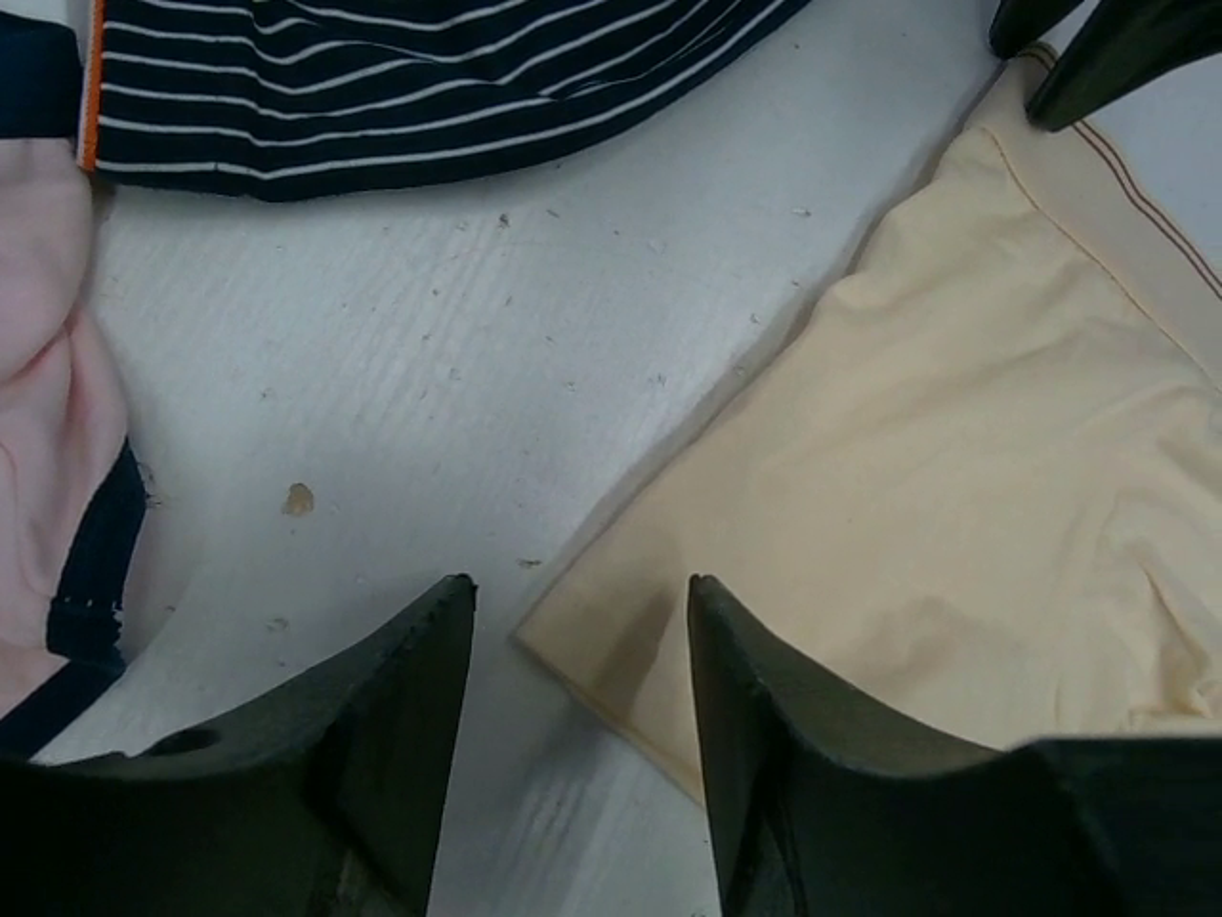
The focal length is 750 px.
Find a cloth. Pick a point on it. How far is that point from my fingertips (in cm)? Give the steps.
Where the fingertips would meet: pixel (582, 587), depth ≈ 14.8 cm
Cloth: pixel (273, 100), depth ≈ 13.8 cm
Ahead = object depth - fingertip depth = 13.8 - 14.8 = -1.0 cm
Right of the fingertips ≈ -5.7 cm
Down from the fingertips ≈ -9.3 cm
Distance = √(ahead² + right² + down²) = √((-1.0)² + (-5.7)² + (-9.3)²) = 11.0 cm
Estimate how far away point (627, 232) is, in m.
0.166
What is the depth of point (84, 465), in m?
0.121
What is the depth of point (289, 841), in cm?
6.2
